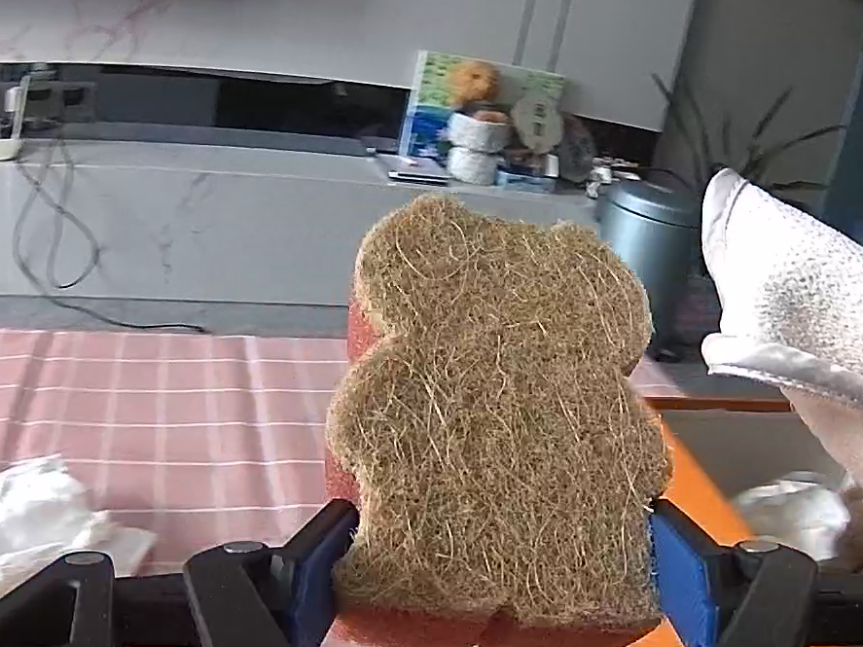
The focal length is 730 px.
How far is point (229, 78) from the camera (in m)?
1.515
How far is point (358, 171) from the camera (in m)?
1.569
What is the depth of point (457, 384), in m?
0.140
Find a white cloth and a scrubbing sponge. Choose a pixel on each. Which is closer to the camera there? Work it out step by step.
White cloth: pixel (820, 319), depth ≈ 16.6 cm
Scrubbing sponge: pixel (495, 450), depth ≈ 13.3 cm
Comparison: 13.3 < 16.6
Answer: scrubbing sponge
